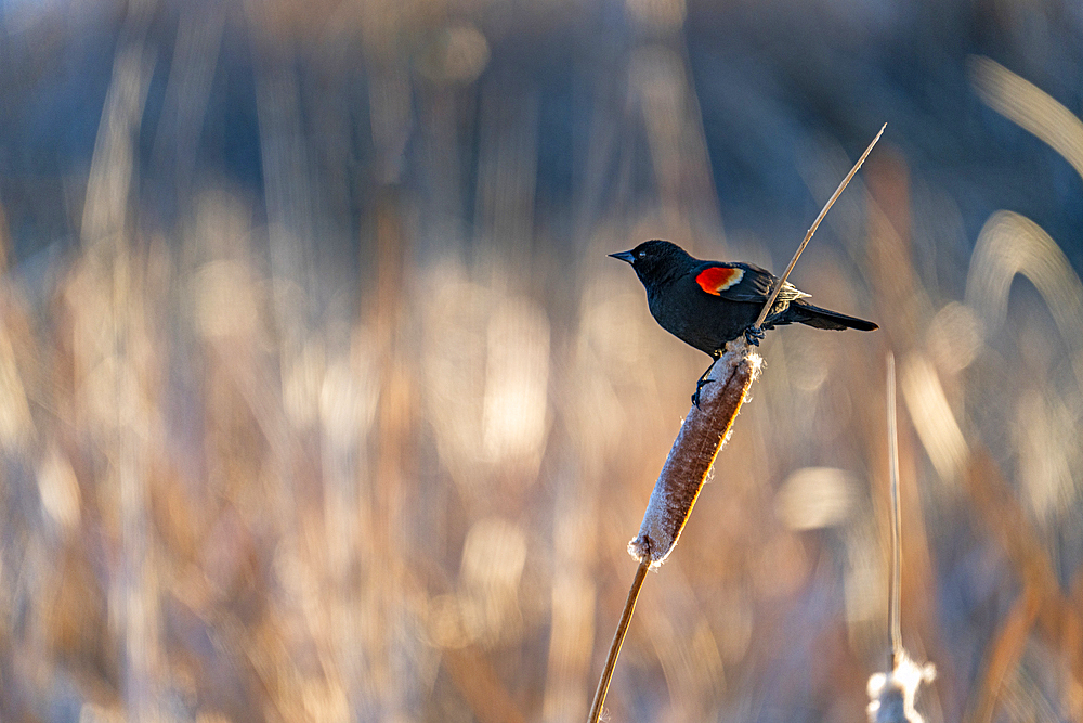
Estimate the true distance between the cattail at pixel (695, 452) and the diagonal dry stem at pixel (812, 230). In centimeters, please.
16.4 cm
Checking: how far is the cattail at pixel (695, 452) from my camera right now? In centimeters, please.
68.5 cm
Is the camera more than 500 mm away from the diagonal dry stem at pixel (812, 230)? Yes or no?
yes
